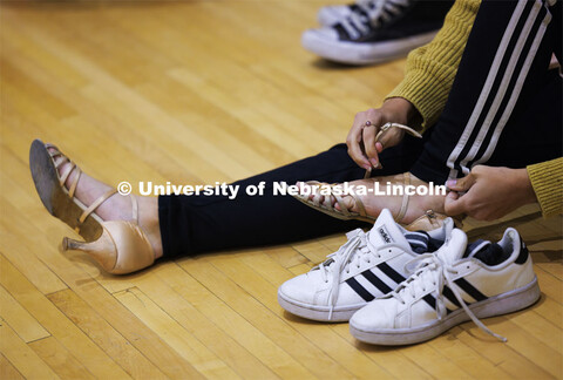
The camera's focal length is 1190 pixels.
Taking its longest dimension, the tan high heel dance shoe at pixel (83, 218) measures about 0.23 meters.
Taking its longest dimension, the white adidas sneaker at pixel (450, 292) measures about 0.25 meters.
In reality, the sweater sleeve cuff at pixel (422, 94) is 0.07 meters wide.
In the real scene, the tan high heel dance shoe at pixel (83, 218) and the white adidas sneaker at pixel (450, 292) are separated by 0.54 meters, point to point.
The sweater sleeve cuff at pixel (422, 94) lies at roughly 1.71 meters from the camera.
